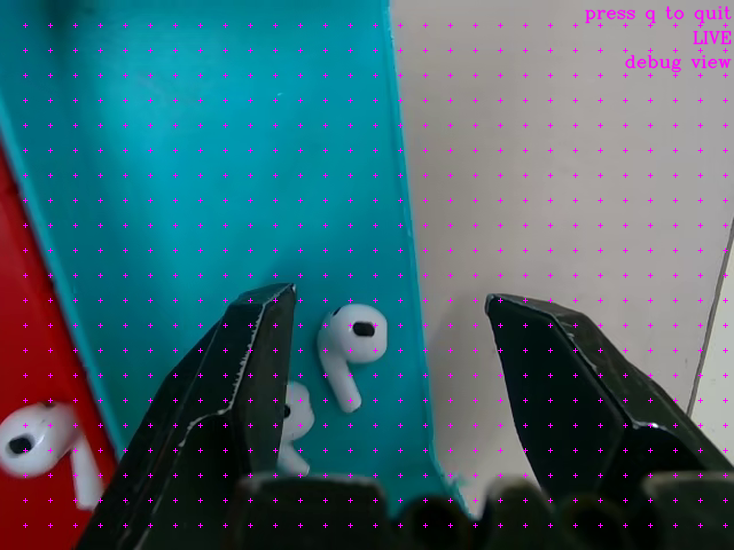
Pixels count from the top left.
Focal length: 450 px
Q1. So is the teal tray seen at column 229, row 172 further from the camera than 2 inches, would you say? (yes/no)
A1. Yes.

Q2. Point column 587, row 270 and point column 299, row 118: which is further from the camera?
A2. point column 587, row 270

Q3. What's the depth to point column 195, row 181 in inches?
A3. 3.9

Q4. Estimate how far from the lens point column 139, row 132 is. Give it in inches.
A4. 3.7

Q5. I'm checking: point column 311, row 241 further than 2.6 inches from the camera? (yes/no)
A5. Yes.

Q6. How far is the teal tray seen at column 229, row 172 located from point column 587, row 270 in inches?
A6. 4.2

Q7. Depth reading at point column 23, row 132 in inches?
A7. 3.0

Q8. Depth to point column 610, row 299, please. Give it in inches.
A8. 5.5

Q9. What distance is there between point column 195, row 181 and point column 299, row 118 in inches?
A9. 1.1

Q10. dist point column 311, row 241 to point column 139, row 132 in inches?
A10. 1.7

